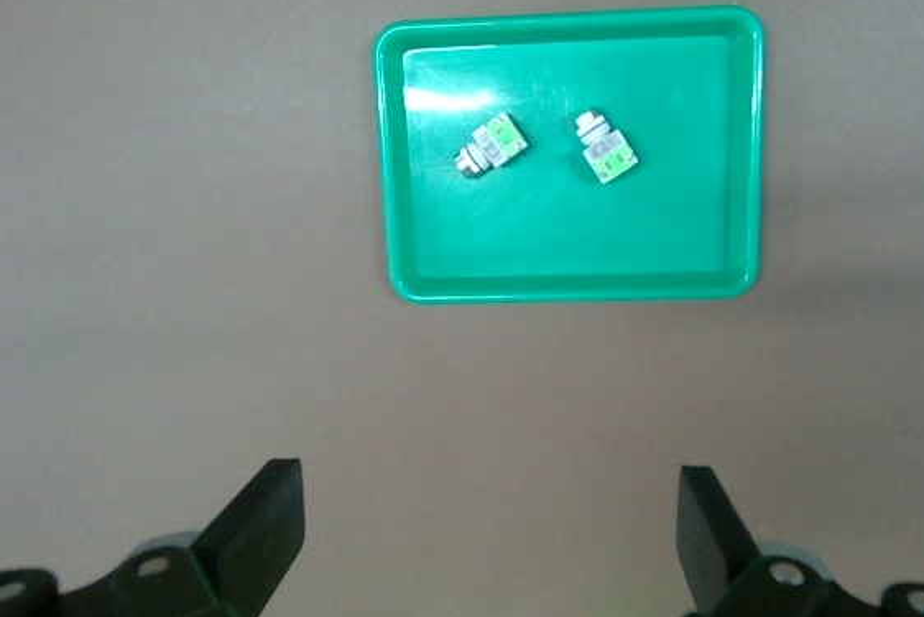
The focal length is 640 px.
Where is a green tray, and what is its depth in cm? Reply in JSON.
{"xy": [658, 224], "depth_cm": 59.1}
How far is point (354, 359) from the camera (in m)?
0.634
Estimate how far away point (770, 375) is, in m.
0.614
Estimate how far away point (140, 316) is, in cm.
63.8
